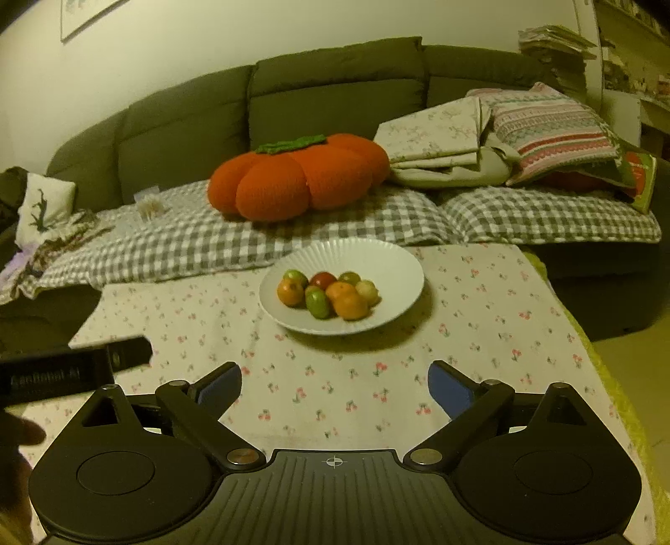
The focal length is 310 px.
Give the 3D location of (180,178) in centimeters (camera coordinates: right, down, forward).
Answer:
(-54.9, -39.4, 95.7)

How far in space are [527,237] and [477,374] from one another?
322 millimetres

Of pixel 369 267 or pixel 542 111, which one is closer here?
pixel 369 267

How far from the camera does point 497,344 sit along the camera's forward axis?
1.042 ft

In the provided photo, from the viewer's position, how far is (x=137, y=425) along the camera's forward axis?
0.196 ft

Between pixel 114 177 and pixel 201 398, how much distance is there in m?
1.326

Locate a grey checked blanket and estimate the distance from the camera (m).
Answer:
(210,239), 0.535 m

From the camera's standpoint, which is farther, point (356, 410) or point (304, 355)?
point (304, 355)

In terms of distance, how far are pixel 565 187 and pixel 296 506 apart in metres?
0.780

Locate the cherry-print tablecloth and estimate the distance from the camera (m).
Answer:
(482, 319), 0.354 m

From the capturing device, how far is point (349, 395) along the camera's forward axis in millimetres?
296

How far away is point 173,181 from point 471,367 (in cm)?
108.9

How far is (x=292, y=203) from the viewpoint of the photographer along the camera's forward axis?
0.489 m

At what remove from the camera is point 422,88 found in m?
0.807

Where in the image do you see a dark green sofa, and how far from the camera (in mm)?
[335,84], 838 mm

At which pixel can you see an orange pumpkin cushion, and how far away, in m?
[297,176], 0.485 m

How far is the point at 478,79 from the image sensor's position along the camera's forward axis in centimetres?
78.1

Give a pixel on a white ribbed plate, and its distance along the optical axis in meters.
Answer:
[377,264], 0.447 meters

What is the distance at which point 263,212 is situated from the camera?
495 mm

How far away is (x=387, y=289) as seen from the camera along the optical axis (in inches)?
15.97

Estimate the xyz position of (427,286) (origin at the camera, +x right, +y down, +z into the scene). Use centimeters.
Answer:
(12.8, -0.6, 42.7)

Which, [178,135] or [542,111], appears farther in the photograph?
[178,135]
